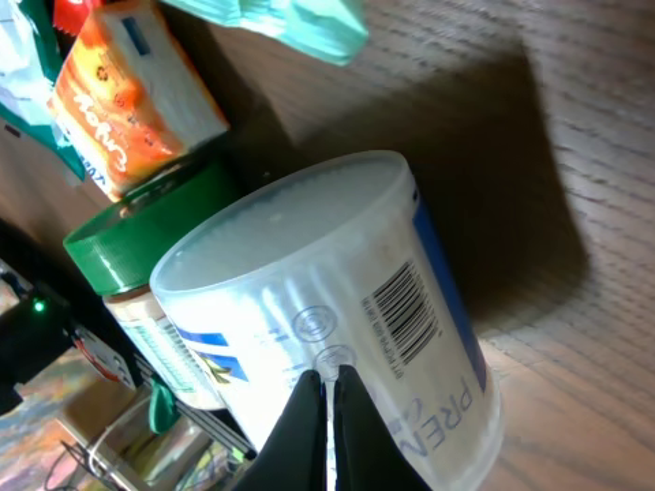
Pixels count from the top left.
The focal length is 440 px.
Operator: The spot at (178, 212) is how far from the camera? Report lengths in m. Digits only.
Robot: 0.151
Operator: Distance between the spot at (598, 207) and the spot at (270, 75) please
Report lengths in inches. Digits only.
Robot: 4.0
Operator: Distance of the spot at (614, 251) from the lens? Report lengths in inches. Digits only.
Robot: 4.5
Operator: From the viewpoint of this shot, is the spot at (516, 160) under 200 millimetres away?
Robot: yes
